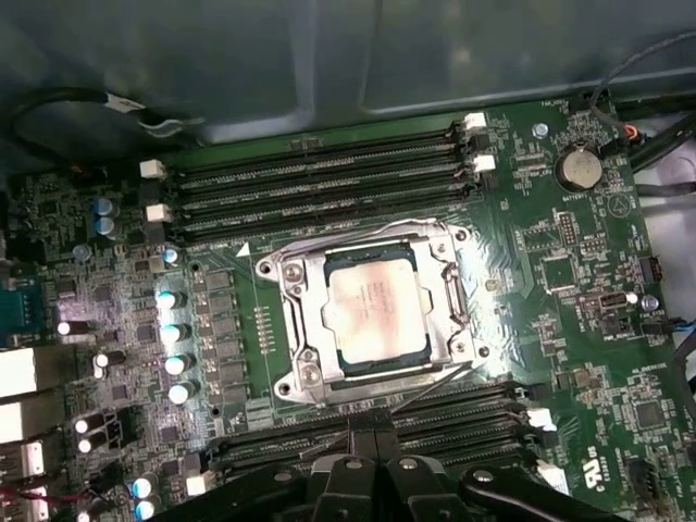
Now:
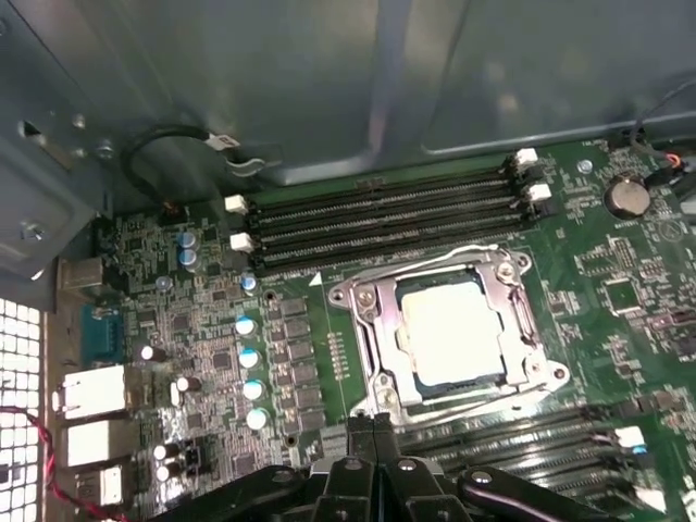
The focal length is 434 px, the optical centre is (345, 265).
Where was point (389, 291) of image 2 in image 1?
[318, 266]
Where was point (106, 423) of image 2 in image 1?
[18, 405]
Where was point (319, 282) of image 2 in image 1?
[246, 253]
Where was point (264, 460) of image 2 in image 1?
[190, 430]
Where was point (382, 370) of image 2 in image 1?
[306, 346]
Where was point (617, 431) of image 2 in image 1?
[529, 411]
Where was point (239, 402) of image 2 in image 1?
[164, 375]
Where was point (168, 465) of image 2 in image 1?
[90, 437]
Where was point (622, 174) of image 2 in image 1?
[578, 142]
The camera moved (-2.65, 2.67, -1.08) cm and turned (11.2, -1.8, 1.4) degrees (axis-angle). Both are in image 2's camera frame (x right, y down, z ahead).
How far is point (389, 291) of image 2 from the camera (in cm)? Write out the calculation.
In image 1: (318, 266)
Lens distortion: small
Corrected for the turn = (318, 266) rotated by (-11.2, 1.8, -1.4) degrees = (332, 352)
Disparity in y = 352 - 291 = 61 px
Pixels from centre = 352 - 265 = 87 px
Depth = (focal length * move down - pixels from centre * move ahead) / disparity = (434 * 2.67 - 87 * (-1.08)) / 61 = (1158.78 - (-93.96)) / 61 = 1252.74 / 61 = 20.5 cm
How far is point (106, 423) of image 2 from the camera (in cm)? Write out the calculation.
In image 1: (18, 405)
Lens distortion: small
Corrected for the turn = (18, 405) rotated by (-11.2, 1.8, -1.4) degrees = (16, 510)
Disparity in x = 16 - 106 = -90 px
Pixels from centre = 16 - 345 = -329 px
Depth = (focal length * move right - pixels from centre * move ahead) / disparity = (434 * (-2.65) - (-329) * (-1.08)) / (-90) = (-1150.1 - 355.32) / (-90) = -1505.42 / (-90) = 16.7 cm
